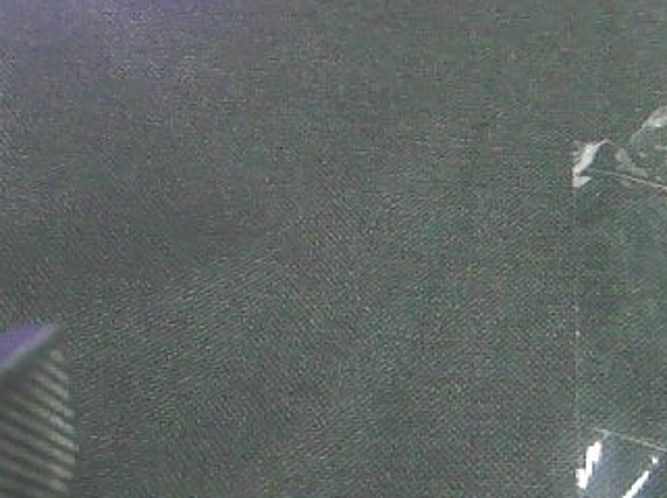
the point at (449, 65) depth value = 402 mm.
viewer distance to the point at (23, 137) = 407 mm.
the point at (254, 490) distance from viewpoint = 336 mm.
depth at the point at (129, 258) = 378 mm.
the point at (254, 490) to the point at (123, 38) dist = 191 mm.
the point at (123, 38) z distance from camera = 425 mm.
the point at (512, 156) depth = 379 mm.
